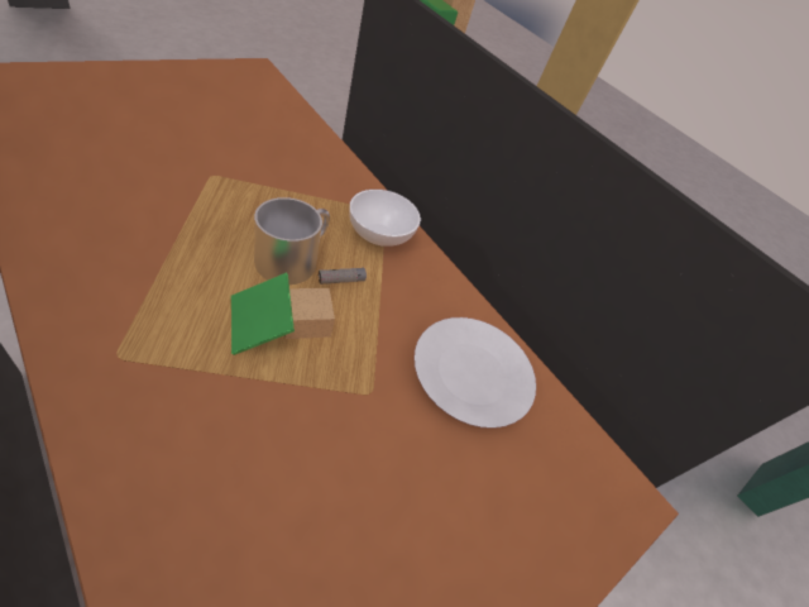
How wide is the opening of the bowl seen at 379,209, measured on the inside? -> about 11.4 cm
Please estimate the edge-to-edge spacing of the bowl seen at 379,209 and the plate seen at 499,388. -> about 15.3 cm
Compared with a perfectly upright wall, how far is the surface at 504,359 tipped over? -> about 69 deg
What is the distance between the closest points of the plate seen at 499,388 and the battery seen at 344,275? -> about 12.5 cm
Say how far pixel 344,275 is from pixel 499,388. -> about 27.9 cm
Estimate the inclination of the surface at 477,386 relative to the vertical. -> about 90 deg
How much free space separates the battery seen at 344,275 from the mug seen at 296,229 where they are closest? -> about 0.8 cm
